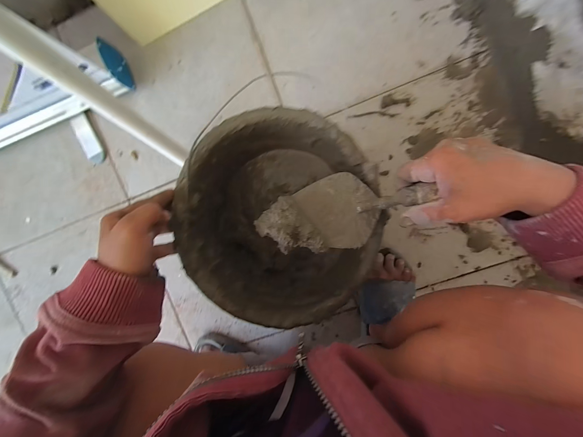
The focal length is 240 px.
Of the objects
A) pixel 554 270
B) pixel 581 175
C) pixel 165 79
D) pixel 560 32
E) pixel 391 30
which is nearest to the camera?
pixel 581 175

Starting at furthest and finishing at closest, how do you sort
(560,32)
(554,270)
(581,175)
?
(560,32)
(554,270)
(581,175)

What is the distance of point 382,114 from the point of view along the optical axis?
489mm

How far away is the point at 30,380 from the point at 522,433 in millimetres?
312

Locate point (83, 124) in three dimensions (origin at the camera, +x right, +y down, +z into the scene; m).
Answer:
(-0.458, -0.206, 0.537)

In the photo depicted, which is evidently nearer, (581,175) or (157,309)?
(581,175)

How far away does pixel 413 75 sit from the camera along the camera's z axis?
18.73 inches

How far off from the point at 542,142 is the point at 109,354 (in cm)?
68.8

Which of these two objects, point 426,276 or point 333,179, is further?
point 426,276

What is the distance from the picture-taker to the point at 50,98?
46.4cm

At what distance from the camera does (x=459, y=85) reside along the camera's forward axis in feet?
1.540

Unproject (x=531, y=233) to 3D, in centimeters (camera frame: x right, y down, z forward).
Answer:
(20.7, 1.3, 21.1)

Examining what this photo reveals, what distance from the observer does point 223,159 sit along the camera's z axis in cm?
34.9

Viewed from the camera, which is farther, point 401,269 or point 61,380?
point 401,269

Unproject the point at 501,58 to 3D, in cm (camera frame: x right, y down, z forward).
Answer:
(39.0, -29.8, 45.5)

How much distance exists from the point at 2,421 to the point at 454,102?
0.708 m

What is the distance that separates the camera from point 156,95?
1.699 feet

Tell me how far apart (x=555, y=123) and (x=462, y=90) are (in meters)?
0.153

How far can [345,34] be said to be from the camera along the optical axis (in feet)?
1.554

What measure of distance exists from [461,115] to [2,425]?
0.709 m

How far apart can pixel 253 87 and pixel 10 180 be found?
0.608 metres

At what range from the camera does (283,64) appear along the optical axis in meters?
0.501

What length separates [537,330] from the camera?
0.146 m
